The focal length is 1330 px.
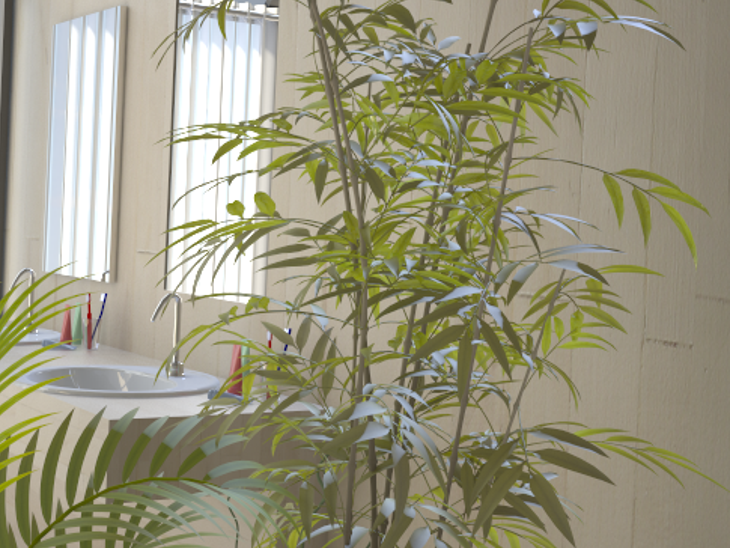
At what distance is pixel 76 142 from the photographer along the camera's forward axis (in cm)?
455

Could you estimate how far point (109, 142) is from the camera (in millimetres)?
4280

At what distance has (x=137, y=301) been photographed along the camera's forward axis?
4.11 meters

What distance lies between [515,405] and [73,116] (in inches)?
122

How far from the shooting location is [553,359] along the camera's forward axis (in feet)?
7.88

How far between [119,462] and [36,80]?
253 centimetres

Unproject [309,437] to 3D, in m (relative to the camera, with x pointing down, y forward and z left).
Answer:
(0.23, 1.93, 0.08)

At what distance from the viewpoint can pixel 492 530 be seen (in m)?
2.05

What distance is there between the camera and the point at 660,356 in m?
2.17

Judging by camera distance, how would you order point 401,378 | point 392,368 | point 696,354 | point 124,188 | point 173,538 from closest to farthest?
point 173,538 < point 401,378 < point 696,354 < point 392,368 < point 124,188

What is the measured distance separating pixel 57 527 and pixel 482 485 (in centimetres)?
50

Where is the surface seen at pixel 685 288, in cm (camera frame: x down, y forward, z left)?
(2, 212, -52)

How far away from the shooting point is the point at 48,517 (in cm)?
158

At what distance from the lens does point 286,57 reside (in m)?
3.31

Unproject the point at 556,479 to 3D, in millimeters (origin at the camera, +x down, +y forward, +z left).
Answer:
(370, 2388, -345)

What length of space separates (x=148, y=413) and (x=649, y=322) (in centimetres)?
121

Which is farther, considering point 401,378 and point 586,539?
point 586,539

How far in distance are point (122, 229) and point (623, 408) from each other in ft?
7.70

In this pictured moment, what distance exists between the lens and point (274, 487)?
69.4 inches

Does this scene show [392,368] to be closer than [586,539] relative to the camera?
No

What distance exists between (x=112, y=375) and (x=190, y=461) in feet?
6.52

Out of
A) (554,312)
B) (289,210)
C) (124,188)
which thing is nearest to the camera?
(554,312)

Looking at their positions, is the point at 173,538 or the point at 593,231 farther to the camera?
the point at 593,231
